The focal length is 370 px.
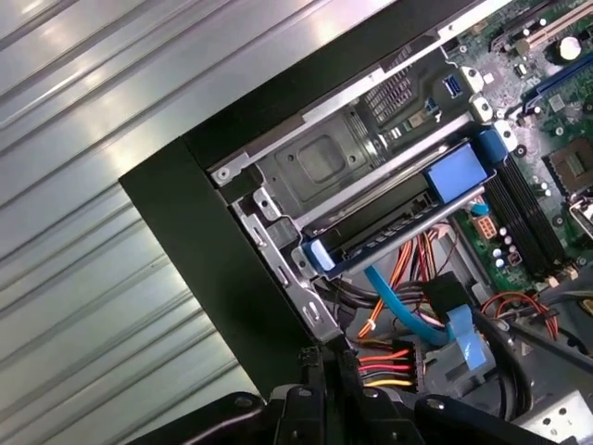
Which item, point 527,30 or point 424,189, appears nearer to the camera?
point 424,189

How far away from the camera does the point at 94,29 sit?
0.325m

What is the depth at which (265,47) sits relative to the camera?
0.333m

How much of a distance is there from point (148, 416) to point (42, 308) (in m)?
0.142

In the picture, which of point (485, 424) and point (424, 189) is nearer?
point (485, 424)

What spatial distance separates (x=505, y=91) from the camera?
1.078ft

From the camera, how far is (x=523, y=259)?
1.098 ft

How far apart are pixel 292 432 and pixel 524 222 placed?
324 mm

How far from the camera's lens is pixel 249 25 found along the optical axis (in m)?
0.332

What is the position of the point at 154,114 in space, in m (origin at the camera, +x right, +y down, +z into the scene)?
(-0.130, -0.103, 0.332)

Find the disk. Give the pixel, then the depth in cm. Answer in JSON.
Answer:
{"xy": [398, 223], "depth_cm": 19.4}

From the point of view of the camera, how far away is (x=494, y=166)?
0.191 m

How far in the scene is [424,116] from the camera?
238 millimetres

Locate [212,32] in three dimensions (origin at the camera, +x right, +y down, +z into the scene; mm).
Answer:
(-77, -177, 331)

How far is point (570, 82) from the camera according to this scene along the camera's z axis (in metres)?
0.331

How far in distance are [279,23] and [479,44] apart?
0.594 ft

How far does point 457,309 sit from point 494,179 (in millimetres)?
239

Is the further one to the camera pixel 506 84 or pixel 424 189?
pixel 506 84
